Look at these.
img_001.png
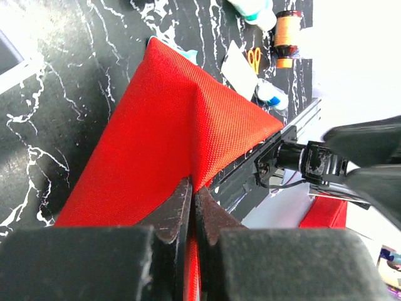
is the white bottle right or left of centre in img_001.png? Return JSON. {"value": "right"}
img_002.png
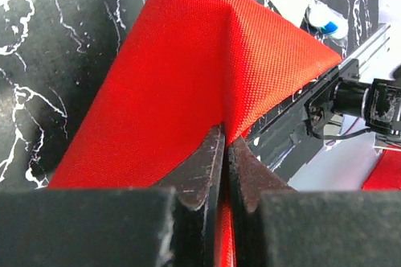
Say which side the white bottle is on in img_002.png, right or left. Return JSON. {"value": "right"}
